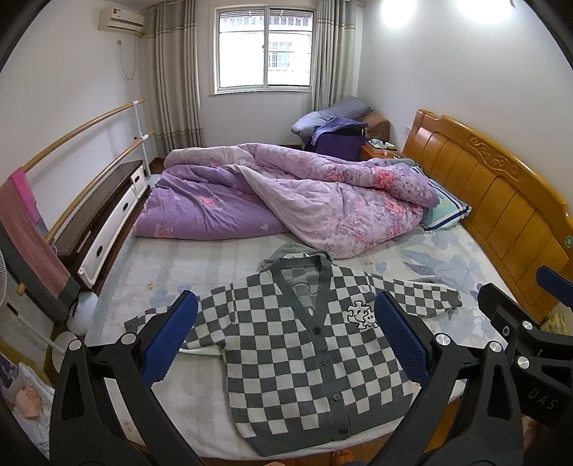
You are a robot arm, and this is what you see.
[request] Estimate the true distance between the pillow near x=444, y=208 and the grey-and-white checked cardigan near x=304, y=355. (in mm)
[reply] 1153
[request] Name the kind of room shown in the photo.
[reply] A bedroom
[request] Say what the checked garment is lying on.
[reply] The bed
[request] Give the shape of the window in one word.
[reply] Rectangular
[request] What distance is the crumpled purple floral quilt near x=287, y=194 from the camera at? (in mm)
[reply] 996
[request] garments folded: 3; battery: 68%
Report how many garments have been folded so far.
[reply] 3 garments have been folded so far.
